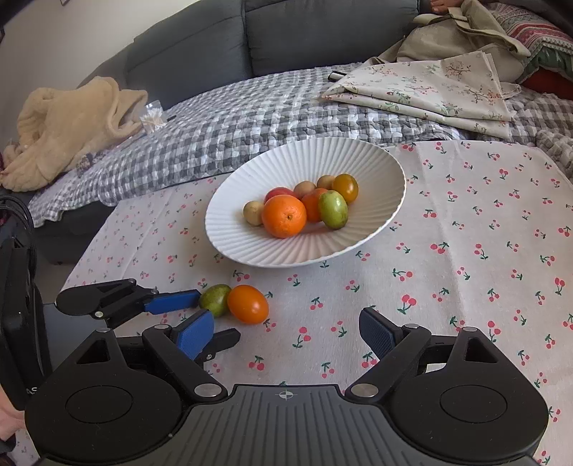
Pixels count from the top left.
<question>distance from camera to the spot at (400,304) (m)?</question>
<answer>The depth is 0.197 meters.</answer>
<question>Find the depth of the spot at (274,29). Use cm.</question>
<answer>64.3 centimeters, roughly.</answer>
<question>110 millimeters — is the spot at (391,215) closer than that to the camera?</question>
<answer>no</answer>
